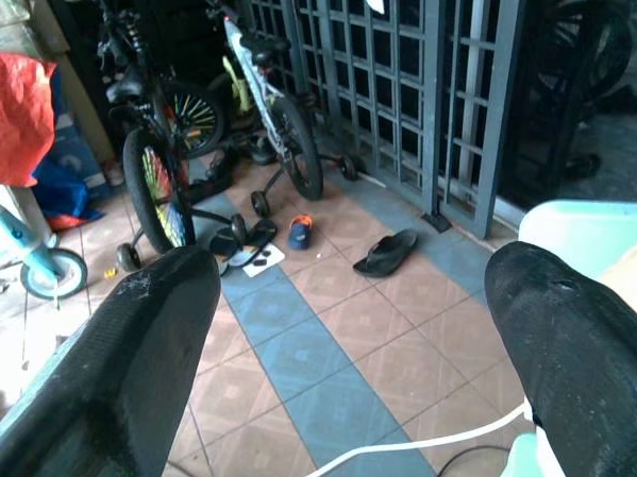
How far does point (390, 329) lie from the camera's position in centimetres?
106.2

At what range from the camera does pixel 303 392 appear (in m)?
0.978

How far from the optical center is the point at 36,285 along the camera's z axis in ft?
4.296

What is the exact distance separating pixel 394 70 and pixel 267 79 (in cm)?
48.0

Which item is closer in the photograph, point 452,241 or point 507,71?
point 507,71

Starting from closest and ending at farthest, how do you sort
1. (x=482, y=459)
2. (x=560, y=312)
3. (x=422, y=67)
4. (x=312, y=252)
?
1. (x=560, y=312)
2. (x=482, y=459)
3. (x=422, y=67)
4. (x=312, y=252)

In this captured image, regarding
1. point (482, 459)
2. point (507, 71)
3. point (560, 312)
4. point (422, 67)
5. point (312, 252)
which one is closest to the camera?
point (560, 312)

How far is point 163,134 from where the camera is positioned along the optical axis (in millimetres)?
1390

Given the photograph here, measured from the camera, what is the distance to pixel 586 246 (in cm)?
37.7

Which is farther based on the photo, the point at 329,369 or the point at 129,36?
the point at 129,36

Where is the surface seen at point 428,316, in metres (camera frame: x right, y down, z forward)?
(0.278, 0.197, 1.072)

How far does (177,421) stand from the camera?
0.079m

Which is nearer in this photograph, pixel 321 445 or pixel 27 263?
pixel 321 445

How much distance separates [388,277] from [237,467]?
23.78 inches

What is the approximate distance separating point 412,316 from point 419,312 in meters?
0.022

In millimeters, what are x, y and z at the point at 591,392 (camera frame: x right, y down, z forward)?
(41, 23, 62)

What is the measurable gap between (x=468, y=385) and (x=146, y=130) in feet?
3.697

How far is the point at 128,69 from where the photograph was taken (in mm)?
1298

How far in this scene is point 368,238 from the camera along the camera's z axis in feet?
4.350

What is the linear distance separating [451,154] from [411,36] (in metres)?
0.339

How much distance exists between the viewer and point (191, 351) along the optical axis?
84mm

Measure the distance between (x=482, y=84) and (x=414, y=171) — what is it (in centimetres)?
37.9

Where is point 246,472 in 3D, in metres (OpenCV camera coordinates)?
(-0.148, 0.480, 0.868)
